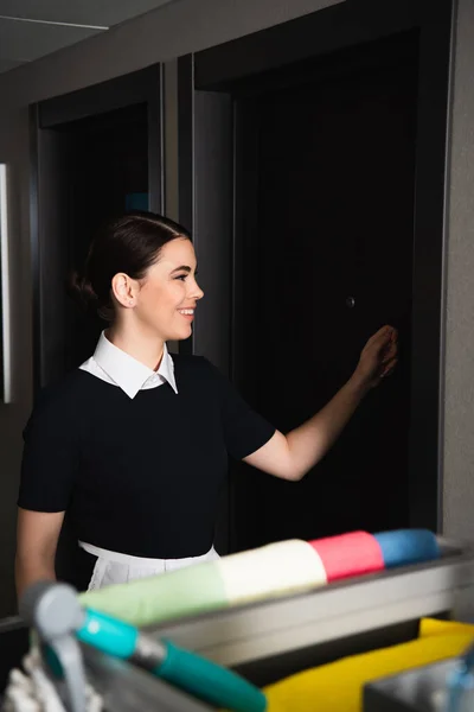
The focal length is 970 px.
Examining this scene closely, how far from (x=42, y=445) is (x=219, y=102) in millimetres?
1299

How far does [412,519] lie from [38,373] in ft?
6.58

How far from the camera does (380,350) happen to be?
2395 millimetres

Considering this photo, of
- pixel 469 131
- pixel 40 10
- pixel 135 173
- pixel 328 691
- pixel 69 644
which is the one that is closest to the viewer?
pixel 69 644

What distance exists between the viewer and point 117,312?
7.36 feet

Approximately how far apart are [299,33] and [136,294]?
80cm

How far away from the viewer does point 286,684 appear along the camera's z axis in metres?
1.08

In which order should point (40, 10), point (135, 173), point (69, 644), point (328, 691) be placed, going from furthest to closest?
point (135, 173) > point (40, 10) > point (328, 691) > point (69, 644)

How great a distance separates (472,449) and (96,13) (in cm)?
174

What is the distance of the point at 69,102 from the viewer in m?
3.49

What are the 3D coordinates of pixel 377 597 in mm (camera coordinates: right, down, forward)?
(168, 289, 1160)

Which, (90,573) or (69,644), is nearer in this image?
(69,644)

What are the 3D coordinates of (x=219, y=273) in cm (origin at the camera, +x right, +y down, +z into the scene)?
(-5, -25, 295)

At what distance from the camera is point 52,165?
3.78m

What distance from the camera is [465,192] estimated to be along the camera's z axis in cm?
203

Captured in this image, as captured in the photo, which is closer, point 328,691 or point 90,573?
point 328,691

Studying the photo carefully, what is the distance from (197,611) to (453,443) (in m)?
1.14

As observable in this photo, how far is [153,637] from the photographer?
100cm

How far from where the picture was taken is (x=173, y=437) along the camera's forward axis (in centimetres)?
216

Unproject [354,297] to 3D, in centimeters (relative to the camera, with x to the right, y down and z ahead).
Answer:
(32, -16, 260)

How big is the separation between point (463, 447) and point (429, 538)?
828 mm

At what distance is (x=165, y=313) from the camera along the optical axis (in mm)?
2209

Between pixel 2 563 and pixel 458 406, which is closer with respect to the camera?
pixel 458 406
